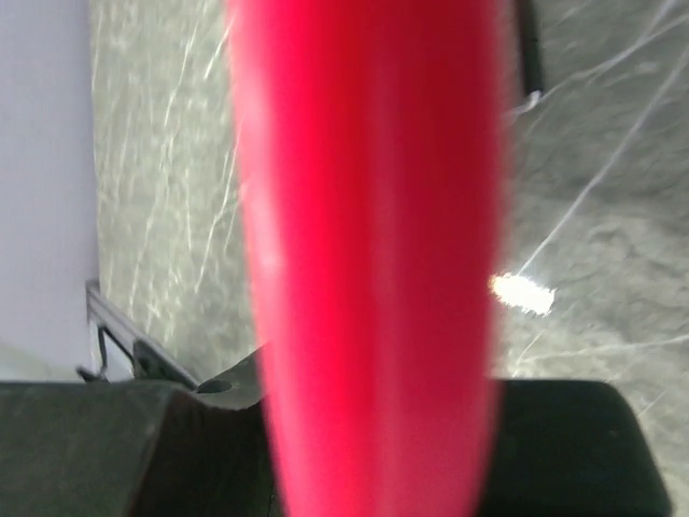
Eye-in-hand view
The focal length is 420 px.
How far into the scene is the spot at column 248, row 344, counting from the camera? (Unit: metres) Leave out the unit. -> 0.462
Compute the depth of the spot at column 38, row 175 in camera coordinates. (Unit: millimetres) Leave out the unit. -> 642
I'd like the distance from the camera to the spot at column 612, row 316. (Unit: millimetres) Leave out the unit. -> 231
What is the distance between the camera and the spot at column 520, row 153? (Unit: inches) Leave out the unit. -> 9.8
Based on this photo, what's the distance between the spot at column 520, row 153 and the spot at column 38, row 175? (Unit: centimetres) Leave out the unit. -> 70.6
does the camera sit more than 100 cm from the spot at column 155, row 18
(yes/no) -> No
